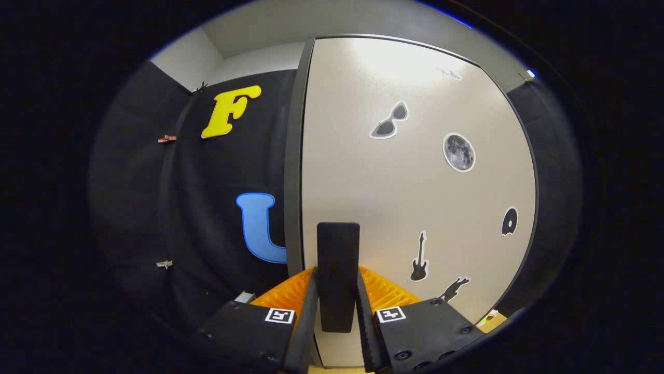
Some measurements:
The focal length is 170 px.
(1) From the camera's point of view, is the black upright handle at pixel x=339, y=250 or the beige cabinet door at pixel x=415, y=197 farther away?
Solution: The beige cabinet door.
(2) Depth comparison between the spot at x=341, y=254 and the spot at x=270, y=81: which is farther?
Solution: The spot at x=270, y=81.
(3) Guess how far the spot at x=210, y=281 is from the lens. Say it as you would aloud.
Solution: Fifty-two centimetres.
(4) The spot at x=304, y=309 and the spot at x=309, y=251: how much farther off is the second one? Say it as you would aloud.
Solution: Six centimetres.
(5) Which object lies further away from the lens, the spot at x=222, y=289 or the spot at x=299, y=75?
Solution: The spot at x=222, y=289.
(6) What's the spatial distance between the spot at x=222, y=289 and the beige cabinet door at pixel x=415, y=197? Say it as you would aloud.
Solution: Ninety-one centimetres.
